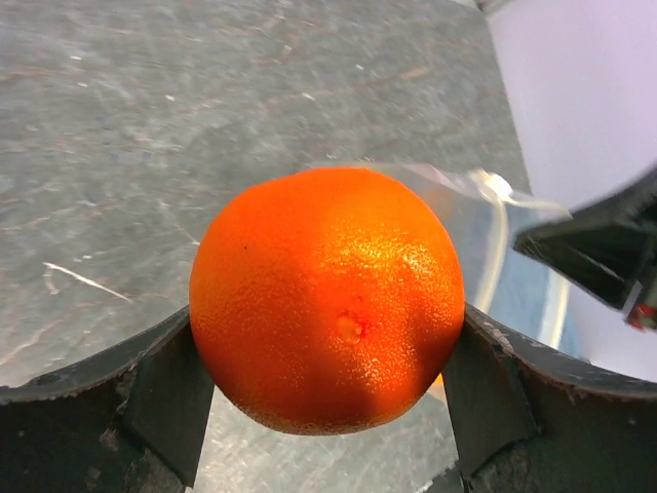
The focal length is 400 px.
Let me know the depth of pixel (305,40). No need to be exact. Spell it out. Four hundred ninety-seven millimetres
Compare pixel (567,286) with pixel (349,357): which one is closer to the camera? Pixel (349,357)
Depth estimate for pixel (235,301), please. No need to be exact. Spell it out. Ninety-four millimetres
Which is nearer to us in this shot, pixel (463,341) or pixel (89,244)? Pixel (463,341)
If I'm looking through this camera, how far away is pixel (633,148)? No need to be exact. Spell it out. Six hundred forty-nine millimetres
